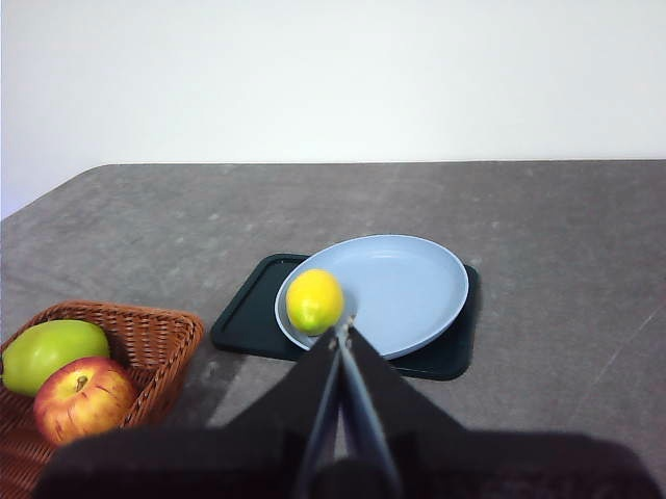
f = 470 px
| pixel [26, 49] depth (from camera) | 88.4 cm. |
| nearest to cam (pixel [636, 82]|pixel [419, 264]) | Pixel [419, 264]. |
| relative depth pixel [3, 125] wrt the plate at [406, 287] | 50.0 cm. |
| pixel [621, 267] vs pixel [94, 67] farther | Pixel [94, 67]. |
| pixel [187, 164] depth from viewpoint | 92.8 cm. |
